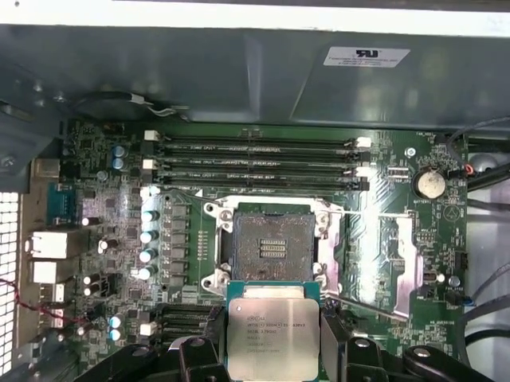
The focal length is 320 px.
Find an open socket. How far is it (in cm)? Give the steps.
Location: (270, 247)
Endpoints: (232, 241), (317, 246)
Apparent size = sqrt((317 - 232)^2 + (246 - 241)^2) = 85 px
Physical size: about 6.2 cm
Distance from the camera = focal length * physical size / apparent size = 320 * 6.2 / 85 = 23.3 cm
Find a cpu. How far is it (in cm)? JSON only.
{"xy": [272, 335], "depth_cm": 14.6}
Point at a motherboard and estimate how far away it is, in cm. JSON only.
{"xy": [382, 239], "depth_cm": 23.3}
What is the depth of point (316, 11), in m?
0.084
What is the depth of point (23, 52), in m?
0.130
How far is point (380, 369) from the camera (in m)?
0.093
